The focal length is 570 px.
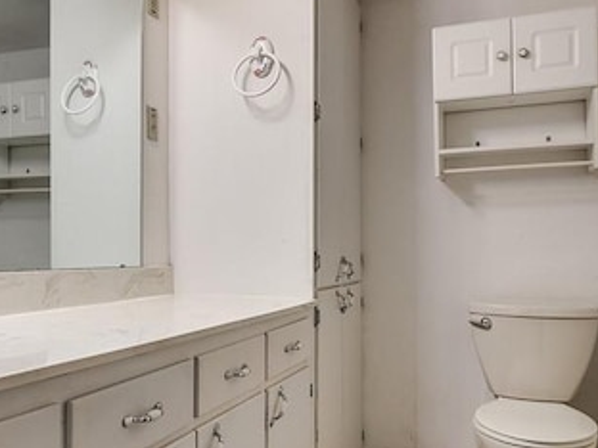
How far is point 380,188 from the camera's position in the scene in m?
2.64

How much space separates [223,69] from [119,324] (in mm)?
1140

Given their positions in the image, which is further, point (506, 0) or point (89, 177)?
point (506, 0)

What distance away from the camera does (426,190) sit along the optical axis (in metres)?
2.57

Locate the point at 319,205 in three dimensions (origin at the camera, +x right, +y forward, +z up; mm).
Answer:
(65, 2015, 61)

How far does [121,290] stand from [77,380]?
1.01 m

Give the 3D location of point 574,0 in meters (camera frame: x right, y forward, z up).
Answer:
(1.11, 2.44, 0.90)

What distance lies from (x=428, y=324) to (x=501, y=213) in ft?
1.86

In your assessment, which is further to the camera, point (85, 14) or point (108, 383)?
point (85, 14)

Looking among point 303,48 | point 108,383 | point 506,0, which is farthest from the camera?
point 506,0

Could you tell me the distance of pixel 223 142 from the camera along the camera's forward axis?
6.86 ft

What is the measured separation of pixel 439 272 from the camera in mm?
2538

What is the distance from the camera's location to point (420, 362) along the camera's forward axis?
8.36ft

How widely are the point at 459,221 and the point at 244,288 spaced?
1.04 m

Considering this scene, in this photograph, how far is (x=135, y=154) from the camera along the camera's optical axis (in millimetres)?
1967

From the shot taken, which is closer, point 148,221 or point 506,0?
point 148,221

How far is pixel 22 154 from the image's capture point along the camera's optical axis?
1.53 metres

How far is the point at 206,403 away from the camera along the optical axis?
1.25m

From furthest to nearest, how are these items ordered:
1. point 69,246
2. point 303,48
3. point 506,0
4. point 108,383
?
1. point 506,0
2. point 303,48
3. point 69,246
4. point 108,383

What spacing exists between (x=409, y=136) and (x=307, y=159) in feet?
2.65

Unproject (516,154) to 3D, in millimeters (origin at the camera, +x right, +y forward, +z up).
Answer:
(896, 2453, 286)

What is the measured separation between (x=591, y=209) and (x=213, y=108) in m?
1.55

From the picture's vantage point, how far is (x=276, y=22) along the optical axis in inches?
80.1
